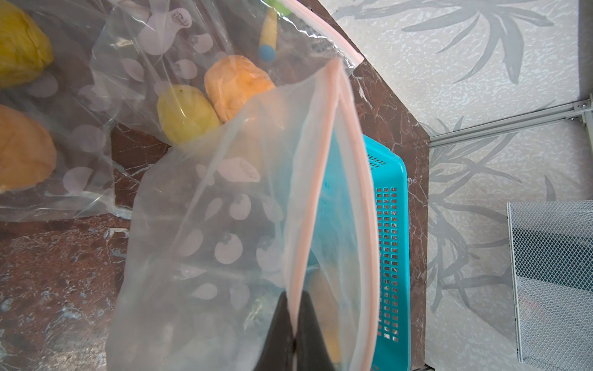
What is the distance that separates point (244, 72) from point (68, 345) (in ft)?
0.91

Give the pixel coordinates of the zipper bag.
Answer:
(224, 224)

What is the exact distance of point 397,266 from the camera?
1.219 ft

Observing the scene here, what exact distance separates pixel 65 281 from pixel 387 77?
75.3 cm

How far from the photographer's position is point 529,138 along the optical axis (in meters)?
0.63

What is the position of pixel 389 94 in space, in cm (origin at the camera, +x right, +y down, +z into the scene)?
(27.7, -24.8, 61.3)

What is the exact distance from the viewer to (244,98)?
196 millimetres

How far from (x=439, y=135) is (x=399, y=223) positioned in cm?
62.3

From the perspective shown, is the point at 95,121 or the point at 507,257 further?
the point at 507,257

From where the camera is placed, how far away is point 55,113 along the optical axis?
0.618 feet

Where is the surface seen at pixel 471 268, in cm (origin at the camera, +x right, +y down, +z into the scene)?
(54.9, 24.5, 64.6)

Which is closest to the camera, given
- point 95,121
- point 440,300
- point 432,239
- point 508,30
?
point 95,121

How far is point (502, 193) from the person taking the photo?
0.65 metres

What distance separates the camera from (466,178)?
2.380ft

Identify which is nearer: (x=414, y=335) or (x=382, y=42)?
(x=382, y=42)

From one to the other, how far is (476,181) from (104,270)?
0.95 meters

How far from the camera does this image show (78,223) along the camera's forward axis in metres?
0.19

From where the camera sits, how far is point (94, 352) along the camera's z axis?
0.19 m
